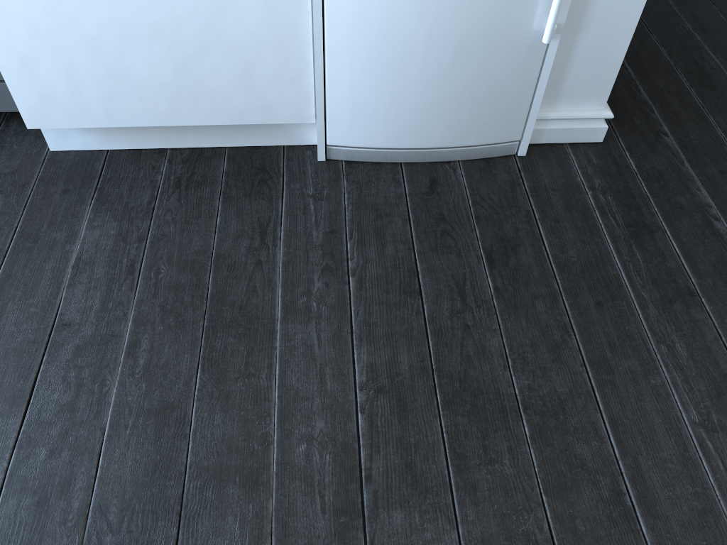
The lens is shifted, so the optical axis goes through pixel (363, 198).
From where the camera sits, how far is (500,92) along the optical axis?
1690 mm

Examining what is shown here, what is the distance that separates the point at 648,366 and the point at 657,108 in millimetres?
995

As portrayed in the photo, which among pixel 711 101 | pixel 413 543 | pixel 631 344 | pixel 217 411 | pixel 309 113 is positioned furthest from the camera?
pixel 711 101

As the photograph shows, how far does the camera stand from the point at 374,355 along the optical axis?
142 centimetres

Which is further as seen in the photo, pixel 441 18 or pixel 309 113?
pixel 309 113

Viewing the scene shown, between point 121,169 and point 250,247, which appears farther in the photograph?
point 121,169

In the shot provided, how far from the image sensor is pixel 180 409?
1.31 metres

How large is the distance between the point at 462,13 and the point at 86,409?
1.22 meters

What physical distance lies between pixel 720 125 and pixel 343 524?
5.54 ft

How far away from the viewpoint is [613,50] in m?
1.72

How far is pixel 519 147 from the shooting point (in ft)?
6.15

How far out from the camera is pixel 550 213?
68.2 inches

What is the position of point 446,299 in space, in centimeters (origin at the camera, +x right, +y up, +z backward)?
(20, -25, -153)

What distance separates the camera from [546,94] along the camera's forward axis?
5.95 feet

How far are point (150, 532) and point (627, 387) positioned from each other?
3.35 ft

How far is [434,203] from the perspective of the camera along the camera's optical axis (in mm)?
1743

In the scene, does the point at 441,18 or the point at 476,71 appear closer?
the point at 441,18

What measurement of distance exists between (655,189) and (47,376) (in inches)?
64.8

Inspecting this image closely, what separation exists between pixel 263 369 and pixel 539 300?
0.68 m

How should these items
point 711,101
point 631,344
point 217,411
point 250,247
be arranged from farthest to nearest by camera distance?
point 711,101, point 250,247, point 631,344, point 217,411

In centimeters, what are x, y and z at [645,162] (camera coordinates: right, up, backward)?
(85, 11, -189)

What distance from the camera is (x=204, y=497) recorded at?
3.93 ft

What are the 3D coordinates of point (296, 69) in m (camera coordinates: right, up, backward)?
(-0.17, 0.33, -1.61)
